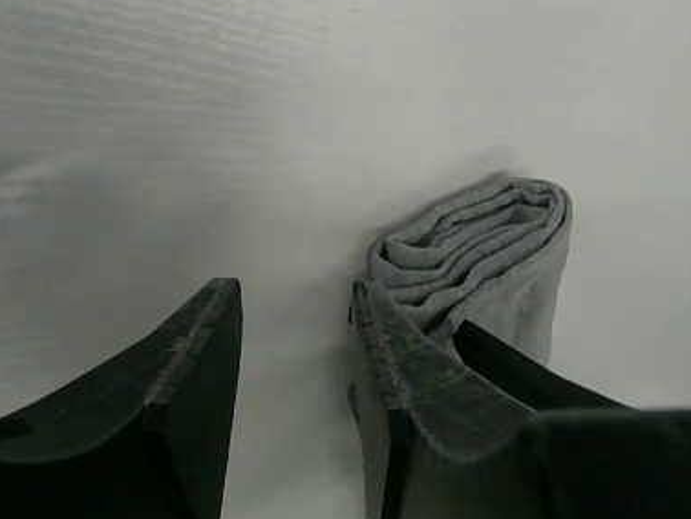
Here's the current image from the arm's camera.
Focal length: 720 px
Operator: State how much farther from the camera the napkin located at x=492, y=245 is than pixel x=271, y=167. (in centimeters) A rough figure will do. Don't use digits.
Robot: five centimetres
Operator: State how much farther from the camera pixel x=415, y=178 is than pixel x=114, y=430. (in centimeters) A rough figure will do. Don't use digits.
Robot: seventeen centimetres
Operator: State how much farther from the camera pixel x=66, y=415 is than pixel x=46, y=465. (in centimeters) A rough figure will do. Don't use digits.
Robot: three centimetres
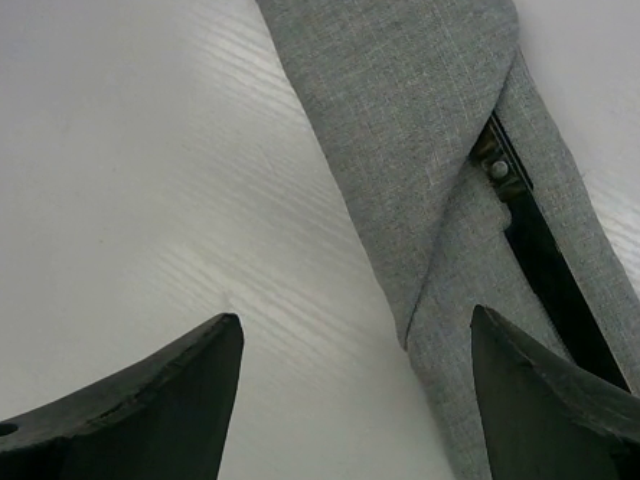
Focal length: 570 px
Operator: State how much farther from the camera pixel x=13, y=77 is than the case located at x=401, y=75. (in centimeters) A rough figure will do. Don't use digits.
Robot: seven centimetres
